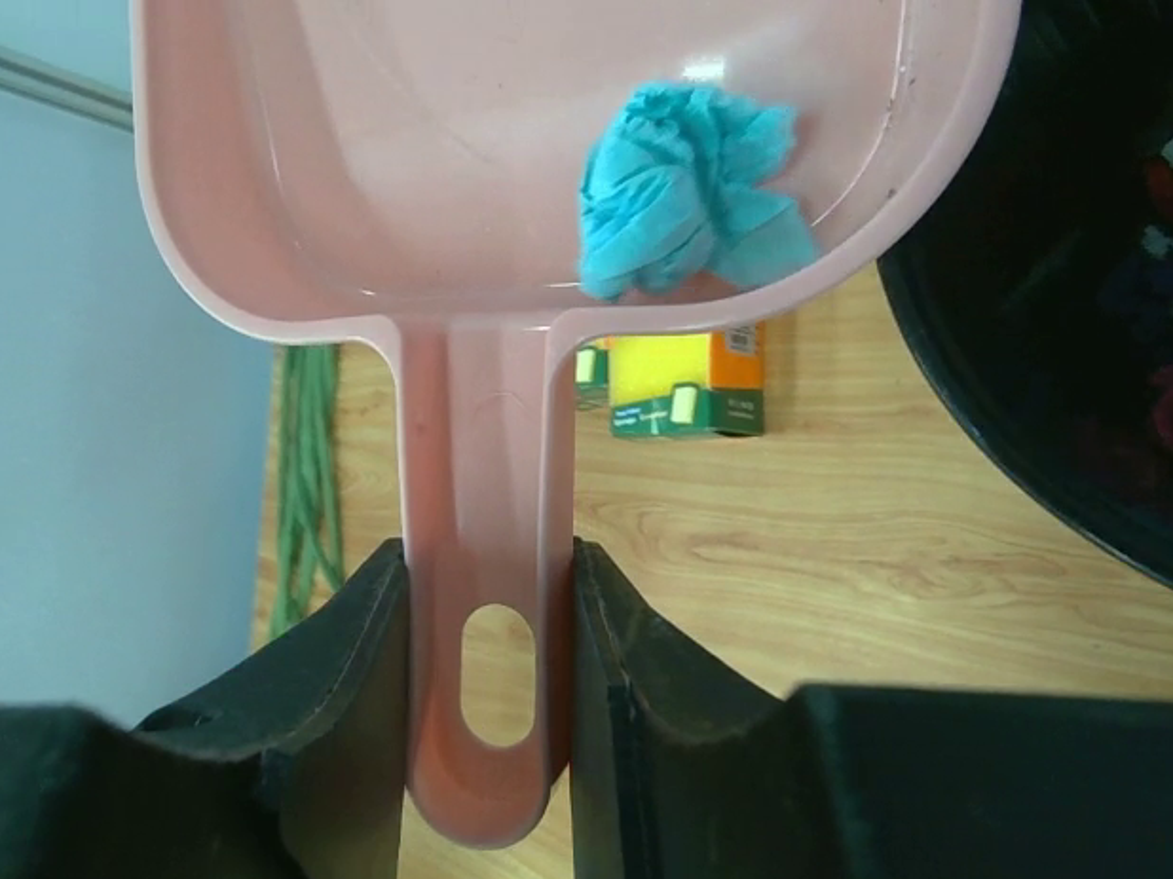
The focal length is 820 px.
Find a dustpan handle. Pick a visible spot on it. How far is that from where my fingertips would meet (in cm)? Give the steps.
Where the fingertips would meet: at (456, 550), depth ≈ 14.9 cm
Dustpan handle: at (483, 384), depth ≈ 12.0 cm
Ahead = object depth - fingertip depth = 12.0 - 14.9 = -2.9 cm
Right of the fingertips ≈ 0.5 cm
Down from the fingertips ≈ -2.8 cm
Total distance = sqrt(ahead^2 + right^2 + down^2) = sqrt((-2.9)^2 + 0.5^2 + (-2.8)^2) = 4.1 cm
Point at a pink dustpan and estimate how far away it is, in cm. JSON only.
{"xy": [371, 131], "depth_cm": 14.7}
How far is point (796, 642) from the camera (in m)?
0.49
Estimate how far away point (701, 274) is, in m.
0.12
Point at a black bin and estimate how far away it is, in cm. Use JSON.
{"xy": [1126, 65], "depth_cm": 28.6}
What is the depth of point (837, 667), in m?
0.47
